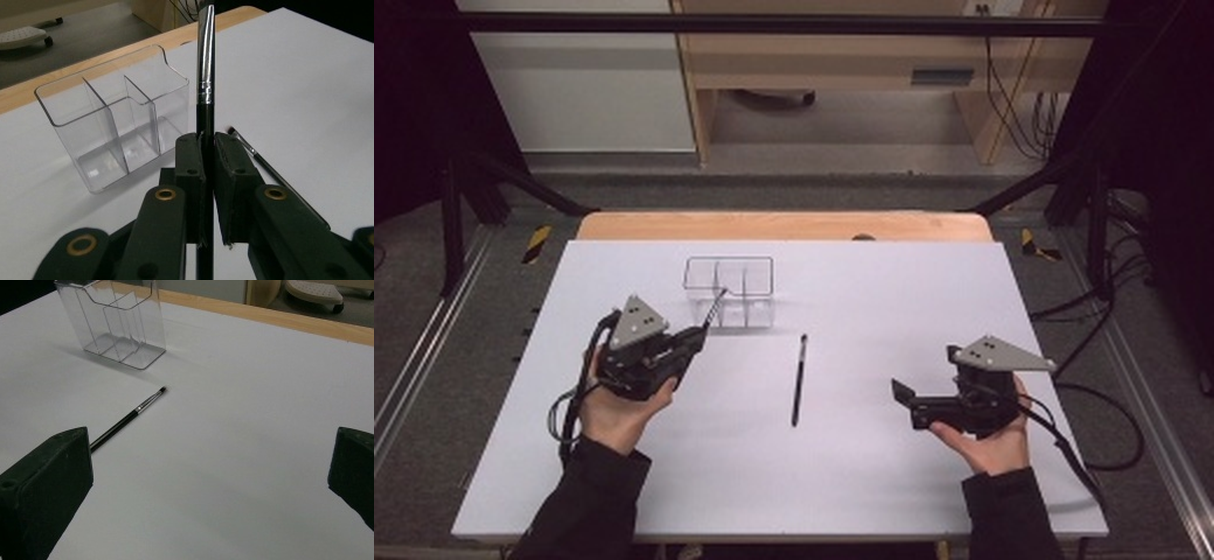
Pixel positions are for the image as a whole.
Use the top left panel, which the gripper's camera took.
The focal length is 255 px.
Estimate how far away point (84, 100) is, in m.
0.246
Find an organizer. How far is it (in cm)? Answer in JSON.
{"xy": [112, 110], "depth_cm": 20.8}
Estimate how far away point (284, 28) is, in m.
0.507
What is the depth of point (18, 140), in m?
0.315
